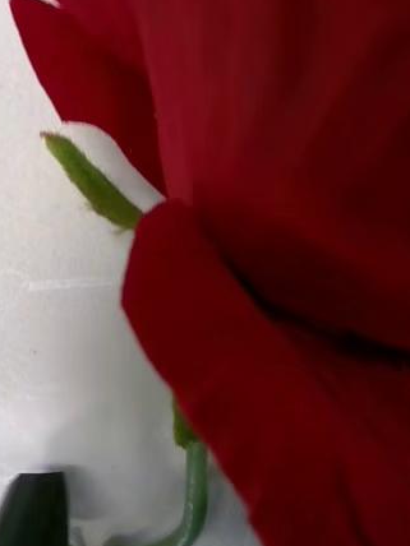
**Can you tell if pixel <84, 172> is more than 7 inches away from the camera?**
no

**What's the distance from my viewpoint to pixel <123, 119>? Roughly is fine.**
3 inches

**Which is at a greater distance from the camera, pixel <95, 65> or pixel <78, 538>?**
pixel <78, 538>

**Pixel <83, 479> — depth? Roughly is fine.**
4 inches

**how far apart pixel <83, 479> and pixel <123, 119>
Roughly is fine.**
3 inches

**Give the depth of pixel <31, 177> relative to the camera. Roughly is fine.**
3 inches

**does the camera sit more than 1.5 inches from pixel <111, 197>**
yes

